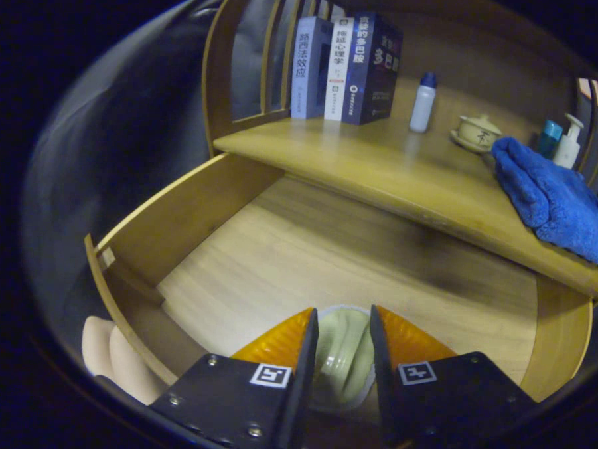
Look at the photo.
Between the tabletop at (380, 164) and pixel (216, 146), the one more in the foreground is the tabletop at (380, 164).
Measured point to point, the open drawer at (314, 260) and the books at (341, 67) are 33 cm apart.
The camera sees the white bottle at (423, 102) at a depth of 26 cm.
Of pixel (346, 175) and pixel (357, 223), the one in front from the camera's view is pixel (346, 175).
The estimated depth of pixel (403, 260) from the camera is 25 cm.
